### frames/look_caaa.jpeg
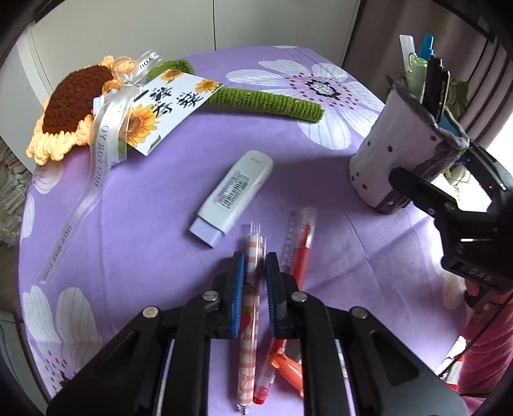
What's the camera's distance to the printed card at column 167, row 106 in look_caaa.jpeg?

0.156 m.

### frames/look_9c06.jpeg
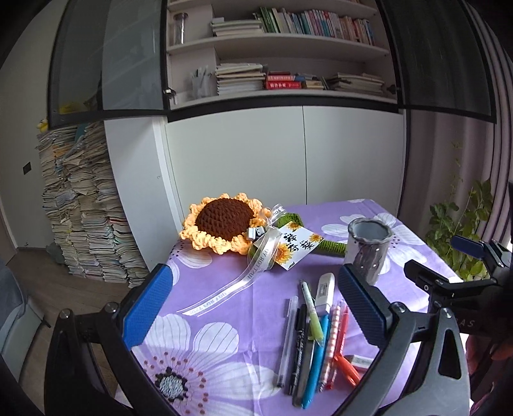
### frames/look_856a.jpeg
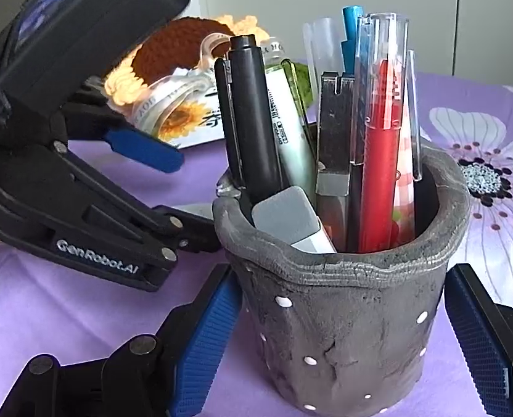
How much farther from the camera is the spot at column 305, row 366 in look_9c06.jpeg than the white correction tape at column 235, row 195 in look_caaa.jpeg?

0.037 m.

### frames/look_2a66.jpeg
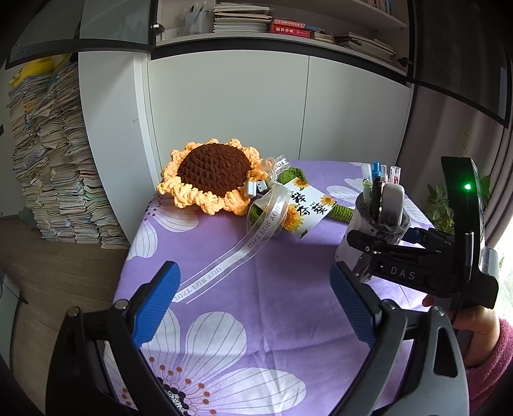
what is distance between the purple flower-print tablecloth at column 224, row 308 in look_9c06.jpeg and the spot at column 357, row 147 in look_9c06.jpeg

0.764 m.

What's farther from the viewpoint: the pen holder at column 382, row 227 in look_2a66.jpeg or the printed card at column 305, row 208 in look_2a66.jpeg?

The printed card.

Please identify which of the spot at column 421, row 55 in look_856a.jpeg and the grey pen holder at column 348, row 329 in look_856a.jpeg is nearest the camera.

The grey pen holder at column 348, row 329 in look_856a.jpeg.

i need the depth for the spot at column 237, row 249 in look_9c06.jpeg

0.378 m.

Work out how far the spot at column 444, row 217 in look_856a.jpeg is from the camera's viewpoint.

0.085 m.

